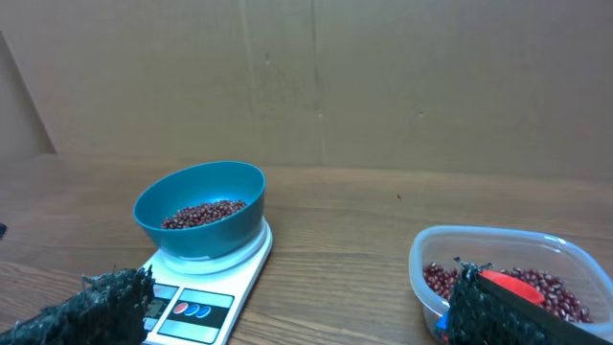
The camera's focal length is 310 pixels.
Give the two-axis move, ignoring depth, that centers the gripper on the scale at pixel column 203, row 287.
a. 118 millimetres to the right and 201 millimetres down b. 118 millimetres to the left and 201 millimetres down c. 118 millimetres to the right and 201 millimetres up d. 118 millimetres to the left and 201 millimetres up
b
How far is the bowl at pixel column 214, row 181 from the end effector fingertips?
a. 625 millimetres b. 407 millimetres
b
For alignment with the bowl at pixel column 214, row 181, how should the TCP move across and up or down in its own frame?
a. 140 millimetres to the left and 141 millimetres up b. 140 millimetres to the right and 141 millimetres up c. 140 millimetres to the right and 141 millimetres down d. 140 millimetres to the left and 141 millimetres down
d
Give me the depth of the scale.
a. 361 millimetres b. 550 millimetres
a
